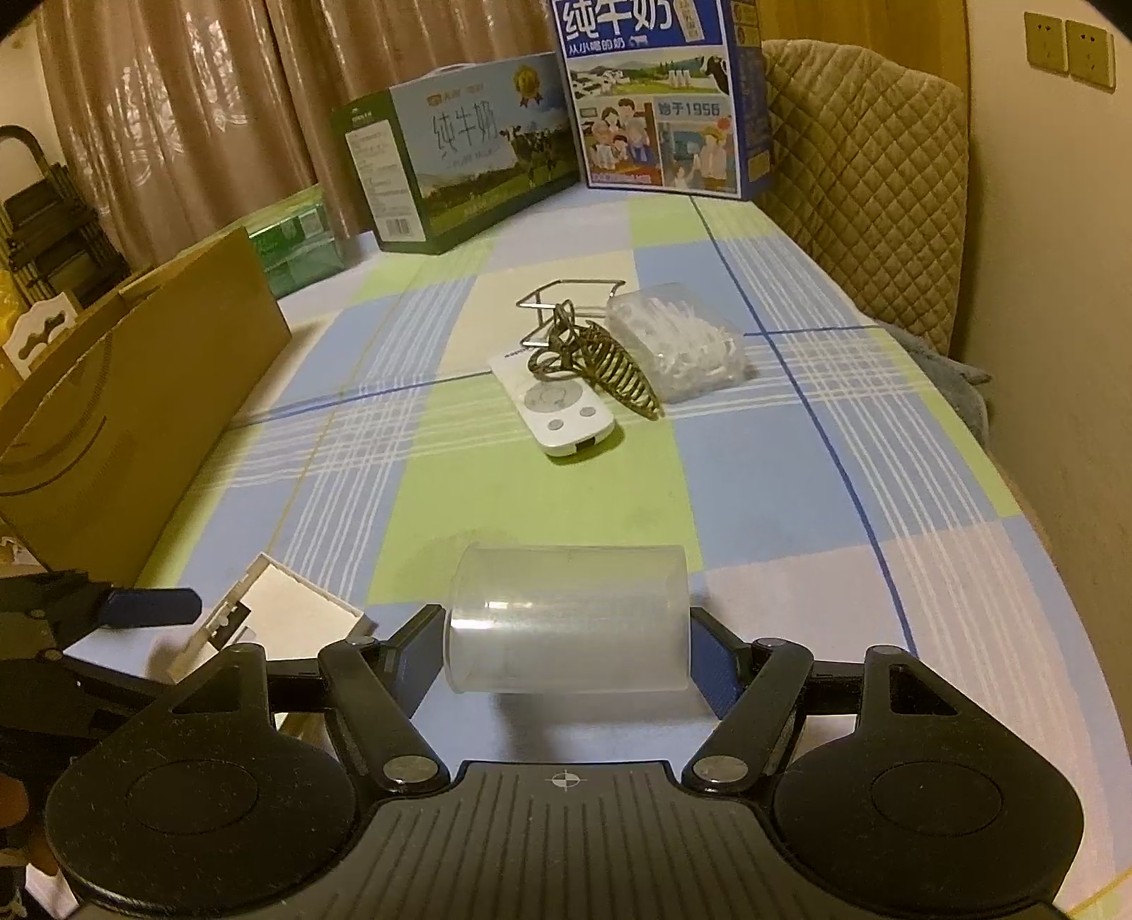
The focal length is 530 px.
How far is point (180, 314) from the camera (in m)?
0.310
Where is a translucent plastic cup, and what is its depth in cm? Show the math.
Pixel: (536, 618)
Edge pixels: (447, 619), (688, 619)
Size in the image = 688 - 447 = 241 px
Actual size ≈ 6.2 cm
Distance from the camera = focal length · actual size / size in the image = 530 · 6.2 / 241 = 13.6 cm
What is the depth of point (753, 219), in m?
0.470
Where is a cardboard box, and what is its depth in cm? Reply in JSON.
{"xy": [666, 78], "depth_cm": 44.6}
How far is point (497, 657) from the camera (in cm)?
13.1
